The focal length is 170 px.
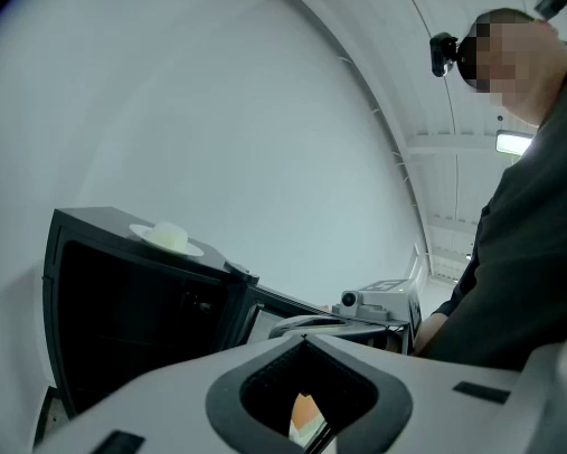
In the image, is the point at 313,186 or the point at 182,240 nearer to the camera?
the point at 182,240

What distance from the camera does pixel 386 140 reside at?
1.551 m

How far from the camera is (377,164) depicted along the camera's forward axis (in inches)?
57.40

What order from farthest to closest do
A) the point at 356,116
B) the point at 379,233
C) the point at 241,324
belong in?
the point at 379,233 > the point at 356,116 > the point at 241,324

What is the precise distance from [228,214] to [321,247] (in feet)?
2.140

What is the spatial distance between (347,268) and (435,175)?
1915mm

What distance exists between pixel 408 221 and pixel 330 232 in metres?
1.795

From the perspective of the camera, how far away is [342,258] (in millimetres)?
1272

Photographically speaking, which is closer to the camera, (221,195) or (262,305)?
(262,305)

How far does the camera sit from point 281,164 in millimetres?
898

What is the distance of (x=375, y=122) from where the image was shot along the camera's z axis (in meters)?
1.406

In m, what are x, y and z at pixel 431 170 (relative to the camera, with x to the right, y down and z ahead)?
(1.926, -0.825, 1.754)

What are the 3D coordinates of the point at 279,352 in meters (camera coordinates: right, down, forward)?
(-0.004, 0.065, 0.074)

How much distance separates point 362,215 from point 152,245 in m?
1.451

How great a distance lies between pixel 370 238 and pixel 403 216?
0.926 m

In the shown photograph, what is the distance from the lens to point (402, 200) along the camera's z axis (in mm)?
1889

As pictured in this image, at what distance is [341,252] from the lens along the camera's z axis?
1251mm

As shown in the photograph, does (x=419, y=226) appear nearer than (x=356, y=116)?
No

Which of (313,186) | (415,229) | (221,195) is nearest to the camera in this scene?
(221,195)

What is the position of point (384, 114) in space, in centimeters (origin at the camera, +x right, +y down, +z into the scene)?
(94.0, -113.4, 135.6)

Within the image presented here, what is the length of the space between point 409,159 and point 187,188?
2.226m

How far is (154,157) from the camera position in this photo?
0.576m

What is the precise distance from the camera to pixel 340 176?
3.831 feet
